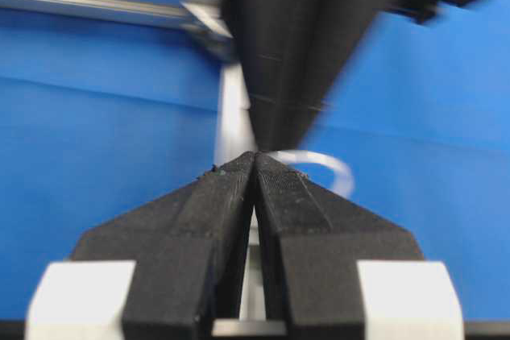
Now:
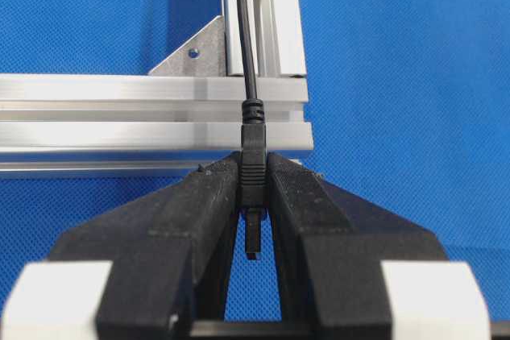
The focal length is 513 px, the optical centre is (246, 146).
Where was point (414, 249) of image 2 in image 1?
on the gripper
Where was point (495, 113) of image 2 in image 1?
out of view
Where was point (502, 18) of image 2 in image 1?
out of view
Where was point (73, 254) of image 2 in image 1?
on the gripper
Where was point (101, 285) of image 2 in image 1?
on the gripper
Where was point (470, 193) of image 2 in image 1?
out of view
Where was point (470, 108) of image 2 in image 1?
out of view
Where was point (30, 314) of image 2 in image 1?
on the gripper
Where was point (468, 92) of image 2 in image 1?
out of view
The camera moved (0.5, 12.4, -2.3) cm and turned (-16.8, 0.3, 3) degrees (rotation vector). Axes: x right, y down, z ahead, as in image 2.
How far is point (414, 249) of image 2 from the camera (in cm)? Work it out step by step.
Same point in image 1: it moves with the camera, so can't triangulate
Estimated depth: about 7.1 cm
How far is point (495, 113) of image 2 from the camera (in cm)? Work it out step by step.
Same point in image 1: out of view, so can't triangulate
Estimated depth: about 23.9 cm
